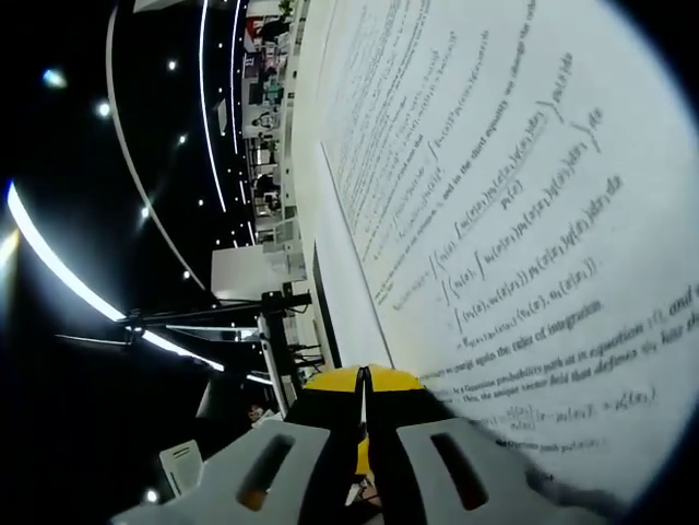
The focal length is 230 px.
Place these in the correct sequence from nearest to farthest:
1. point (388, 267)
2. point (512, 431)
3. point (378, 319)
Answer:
point (512, 431) → point (388, 267) → point (378, 319)

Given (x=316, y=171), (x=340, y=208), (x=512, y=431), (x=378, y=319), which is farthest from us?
(x=316, y=171)

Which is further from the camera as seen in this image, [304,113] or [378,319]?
[304,113]

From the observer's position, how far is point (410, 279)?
81mm

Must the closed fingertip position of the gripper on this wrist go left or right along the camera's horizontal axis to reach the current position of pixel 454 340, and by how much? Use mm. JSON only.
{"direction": "right", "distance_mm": 23}

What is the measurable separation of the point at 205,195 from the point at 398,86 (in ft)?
17.739

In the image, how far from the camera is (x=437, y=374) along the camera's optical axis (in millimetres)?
69

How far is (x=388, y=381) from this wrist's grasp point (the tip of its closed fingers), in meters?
0.038

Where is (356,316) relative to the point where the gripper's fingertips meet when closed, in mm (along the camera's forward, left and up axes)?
(40, 6, 26)

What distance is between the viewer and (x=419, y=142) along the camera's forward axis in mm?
62

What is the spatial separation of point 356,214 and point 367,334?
0.074 m

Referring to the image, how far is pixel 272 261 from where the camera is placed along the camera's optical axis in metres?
4.141

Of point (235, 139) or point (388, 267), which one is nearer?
point (388, 267)

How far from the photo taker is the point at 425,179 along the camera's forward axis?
64 millimetres

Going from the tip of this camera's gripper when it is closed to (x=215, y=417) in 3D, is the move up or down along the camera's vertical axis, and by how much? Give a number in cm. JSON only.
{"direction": "down", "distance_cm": 96.1}

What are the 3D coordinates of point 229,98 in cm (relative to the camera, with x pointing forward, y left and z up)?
(409.3, 335.2, 438.4)

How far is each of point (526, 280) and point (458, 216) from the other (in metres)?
0.025

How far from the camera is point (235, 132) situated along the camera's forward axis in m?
4.561

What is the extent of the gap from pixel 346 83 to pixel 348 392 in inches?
6.71

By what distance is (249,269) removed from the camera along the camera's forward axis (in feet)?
13.736

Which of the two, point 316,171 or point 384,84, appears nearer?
point 384,84

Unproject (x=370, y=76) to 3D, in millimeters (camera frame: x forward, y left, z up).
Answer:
(83, -6, 93)

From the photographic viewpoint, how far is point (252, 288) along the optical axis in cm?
412.0

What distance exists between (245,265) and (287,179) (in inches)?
96.97

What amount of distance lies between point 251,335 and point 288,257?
11.501ft

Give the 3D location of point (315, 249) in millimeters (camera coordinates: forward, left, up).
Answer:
(388, 74, 30)

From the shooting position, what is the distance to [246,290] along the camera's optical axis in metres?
4.094
